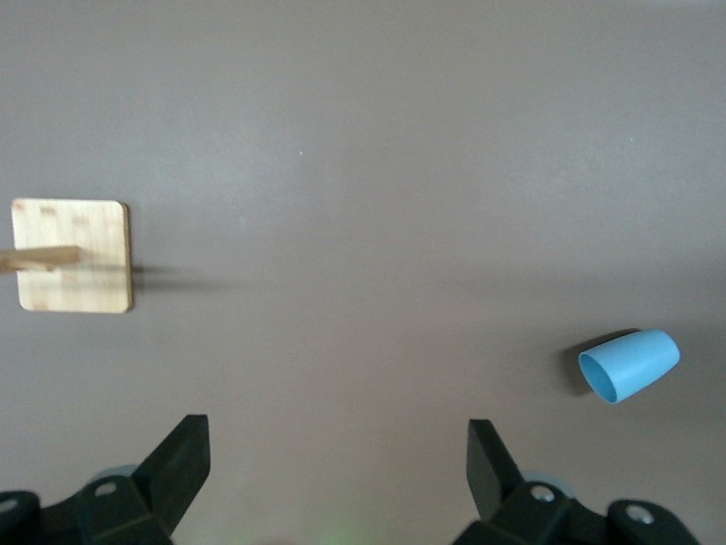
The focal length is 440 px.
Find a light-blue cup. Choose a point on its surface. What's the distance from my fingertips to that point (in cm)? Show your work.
Where the fingertips would meet: pixel (338, 443), depth ≈ 16.4 cm
Light-blue cup: pixel (618, 368), depth ≈ 57.0 cm
Ahead = object depth − fingertip depth = 57.0 − 16.4 = 40.6 cm
Right of the fingertips ≈ 34.0 cm
Down from the fingertips ≈ 5.7 cm
Straight-line distance = √(ahead² + right² + down²) = √(40.6² + 34.0² + 5.7²) = 53.3 cm
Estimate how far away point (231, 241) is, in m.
0.627
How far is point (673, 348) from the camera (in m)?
0.596
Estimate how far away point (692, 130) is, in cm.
59.3
